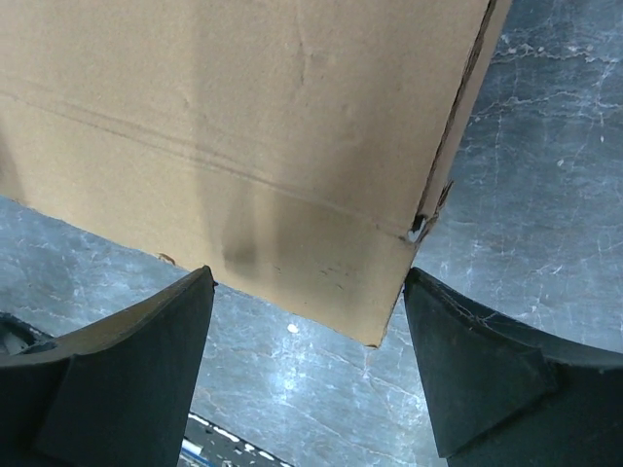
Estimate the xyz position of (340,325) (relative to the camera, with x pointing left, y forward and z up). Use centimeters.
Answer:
(-1.1, 14.6, -3.5)

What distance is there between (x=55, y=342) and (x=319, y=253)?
0.079 meters

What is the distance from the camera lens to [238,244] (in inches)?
5.71

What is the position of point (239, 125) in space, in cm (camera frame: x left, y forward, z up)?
(2.3, 12.0, 3.5)

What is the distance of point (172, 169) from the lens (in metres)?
0.139

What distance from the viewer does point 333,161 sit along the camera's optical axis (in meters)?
0.114

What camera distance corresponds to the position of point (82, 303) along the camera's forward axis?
0.352 m

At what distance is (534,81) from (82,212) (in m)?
0.201

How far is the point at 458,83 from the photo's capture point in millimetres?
92

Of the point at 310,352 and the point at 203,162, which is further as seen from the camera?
the point at 310,352

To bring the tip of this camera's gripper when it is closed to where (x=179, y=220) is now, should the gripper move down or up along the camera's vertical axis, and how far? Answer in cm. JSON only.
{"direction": "up", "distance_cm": 2.3}

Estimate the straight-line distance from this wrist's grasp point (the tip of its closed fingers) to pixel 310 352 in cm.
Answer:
12.7

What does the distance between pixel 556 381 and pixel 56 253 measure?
15.06 inches

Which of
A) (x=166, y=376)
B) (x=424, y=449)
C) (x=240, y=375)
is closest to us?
(x=166, y=376)

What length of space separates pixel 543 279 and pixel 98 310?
1.152ft

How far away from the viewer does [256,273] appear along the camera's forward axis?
14.9 centimetres

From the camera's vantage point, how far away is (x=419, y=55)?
0.092 m

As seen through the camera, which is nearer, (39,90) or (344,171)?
(344,171)

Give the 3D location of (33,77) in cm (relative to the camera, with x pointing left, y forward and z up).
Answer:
(10.7, 14.4, 6.1)

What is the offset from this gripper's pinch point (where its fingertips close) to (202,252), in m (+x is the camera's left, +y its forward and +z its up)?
(0.042, 0.005, 0.010)

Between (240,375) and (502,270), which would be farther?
(240,375)

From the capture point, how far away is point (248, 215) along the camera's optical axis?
0.445ft

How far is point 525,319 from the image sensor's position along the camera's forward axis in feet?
0.623

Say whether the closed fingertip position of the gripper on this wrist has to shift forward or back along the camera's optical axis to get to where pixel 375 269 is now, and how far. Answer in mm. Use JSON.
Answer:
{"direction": "back", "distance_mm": 23}

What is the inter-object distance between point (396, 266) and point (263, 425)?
0.255 m

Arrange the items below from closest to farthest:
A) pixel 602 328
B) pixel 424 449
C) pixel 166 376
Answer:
pixel 166 376 → pixel 602 328 → pixel 424 449

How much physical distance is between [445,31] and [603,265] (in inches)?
5.46
